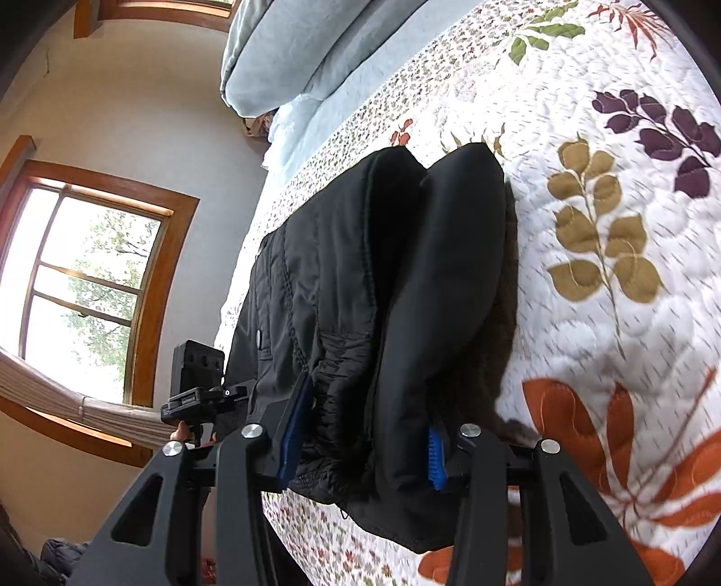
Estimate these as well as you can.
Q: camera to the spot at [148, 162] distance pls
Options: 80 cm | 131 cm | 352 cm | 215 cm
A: 131 cm
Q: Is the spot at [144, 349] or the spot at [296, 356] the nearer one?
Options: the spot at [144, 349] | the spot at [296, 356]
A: the spot at [296, 356]
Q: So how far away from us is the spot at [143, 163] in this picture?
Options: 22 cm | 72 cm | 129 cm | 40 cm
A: 129 cm
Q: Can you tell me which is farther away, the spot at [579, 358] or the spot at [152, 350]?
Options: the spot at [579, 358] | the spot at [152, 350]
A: the spot at [152, 350]
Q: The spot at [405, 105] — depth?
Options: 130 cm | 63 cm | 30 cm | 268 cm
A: 30 cm
